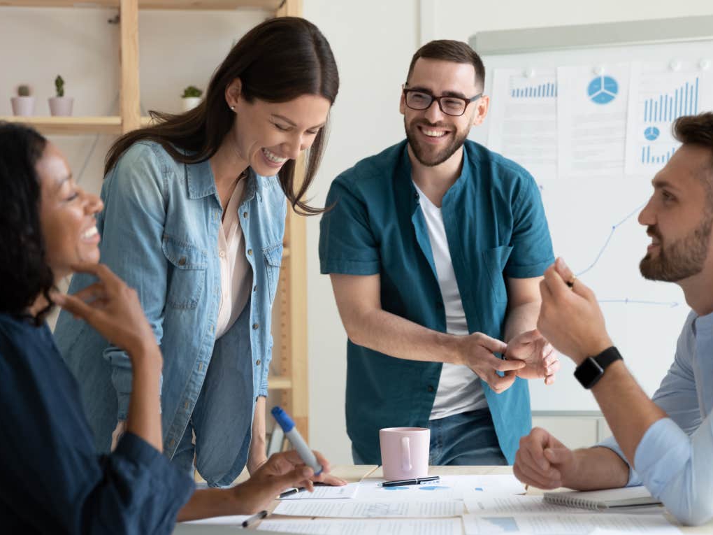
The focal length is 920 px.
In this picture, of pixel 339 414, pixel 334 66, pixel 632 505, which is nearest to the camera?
pixel 632 505

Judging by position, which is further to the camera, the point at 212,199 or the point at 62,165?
the point at 212,199

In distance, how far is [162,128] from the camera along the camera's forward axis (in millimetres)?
1859

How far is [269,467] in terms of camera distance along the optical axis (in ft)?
4.70

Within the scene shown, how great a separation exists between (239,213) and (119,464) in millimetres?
937

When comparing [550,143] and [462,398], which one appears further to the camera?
[550,143]

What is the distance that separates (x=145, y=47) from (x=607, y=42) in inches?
69.9

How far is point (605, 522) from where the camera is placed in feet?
4.52

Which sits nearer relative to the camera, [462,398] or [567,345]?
[567,345]

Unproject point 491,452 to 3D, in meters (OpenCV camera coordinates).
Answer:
(0.32, 0.44, 2.19)

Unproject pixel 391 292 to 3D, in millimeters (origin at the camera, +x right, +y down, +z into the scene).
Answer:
(89, 63, 2322)

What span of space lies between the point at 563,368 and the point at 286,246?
3.61ft

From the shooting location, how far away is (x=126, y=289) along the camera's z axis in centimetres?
113

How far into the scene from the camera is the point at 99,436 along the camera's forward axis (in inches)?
69.5

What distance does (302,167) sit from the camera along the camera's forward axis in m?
3.44

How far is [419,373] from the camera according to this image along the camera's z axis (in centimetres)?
225

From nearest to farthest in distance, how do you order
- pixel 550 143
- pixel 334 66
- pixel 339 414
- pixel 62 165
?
pixel 62 165
pixel 334 66
pixel 550 143
pixel 339 414

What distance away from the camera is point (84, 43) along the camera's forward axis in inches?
143

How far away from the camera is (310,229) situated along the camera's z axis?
375 centimetres

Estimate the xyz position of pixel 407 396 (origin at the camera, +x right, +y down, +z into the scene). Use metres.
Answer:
(0.12, 0.31, 2.26)

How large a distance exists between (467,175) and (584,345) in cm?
91

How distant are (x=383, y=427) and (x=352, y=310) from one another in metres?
0.31

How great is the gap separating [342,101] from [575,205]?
1.07 meters
